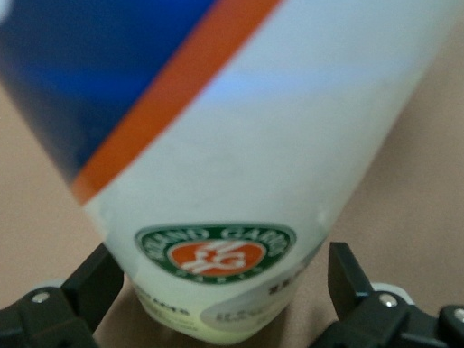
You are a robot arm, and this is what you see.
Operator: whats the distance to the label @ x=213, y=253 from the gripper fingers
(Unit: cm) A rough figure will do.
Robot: The gap is 9 centimetres.
